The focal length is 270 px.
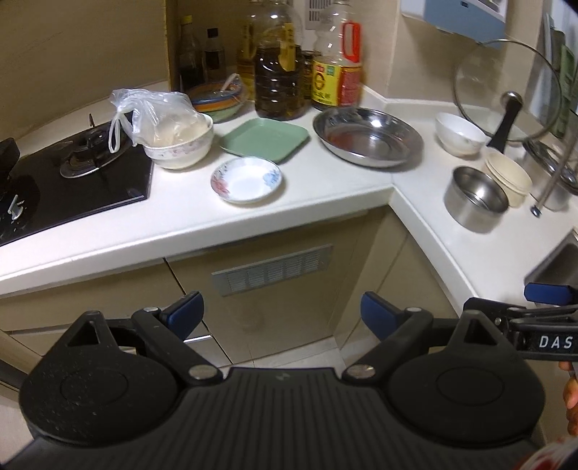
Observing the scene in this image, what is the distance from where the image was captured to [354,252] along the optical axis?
1.776 ft

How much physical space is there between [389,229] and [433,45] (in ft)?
1.429

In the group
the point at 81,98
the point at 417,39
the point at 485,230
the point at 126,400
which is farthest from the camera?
the point at 81,98

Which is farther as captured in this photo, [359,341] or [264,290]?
[359,341]

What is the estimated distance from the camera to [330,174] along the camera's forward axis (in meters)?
0.413

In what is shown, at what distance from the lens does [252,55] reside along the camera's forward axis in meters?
0.545

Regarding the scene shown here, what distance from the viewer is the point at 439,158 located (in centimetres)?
46.3

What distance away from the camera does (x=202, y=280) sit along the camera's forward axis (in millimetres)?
455

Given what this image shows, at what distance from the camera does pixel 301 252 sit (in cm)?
48.4

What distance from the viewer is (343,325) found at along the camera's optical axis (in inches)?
33.14

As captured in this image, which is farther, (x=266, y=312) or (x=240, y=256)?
(x=266, y=312)

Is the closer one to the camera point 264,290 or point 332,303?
point 264,290

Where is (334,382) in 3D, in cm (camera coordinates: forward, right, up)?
(5.6, 1.2, -3.6)

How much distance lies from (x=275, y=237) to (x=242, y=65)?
1.456ft

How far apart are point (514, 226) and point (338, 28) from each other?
0.513 meters

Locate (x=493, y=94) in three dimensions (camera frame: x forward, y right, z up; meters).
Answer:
(0.567, 0.654, 0.415)

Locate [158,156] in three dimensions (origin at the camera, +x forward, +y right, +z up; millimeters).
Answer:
(377, -192, 111)

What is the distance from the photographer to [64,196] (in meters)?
0.392

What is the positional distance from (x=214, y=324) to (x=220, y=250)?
0.920 ft

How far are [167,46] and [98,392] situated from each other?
1.572 feet

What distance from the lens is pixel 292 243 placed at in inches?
17.92

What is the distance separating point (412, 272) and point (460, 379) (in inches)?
16.01

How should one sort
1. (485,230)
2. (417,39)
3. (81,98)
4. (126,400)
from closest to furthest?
(126,400) < (485,230) < (417,39) < (81,98)
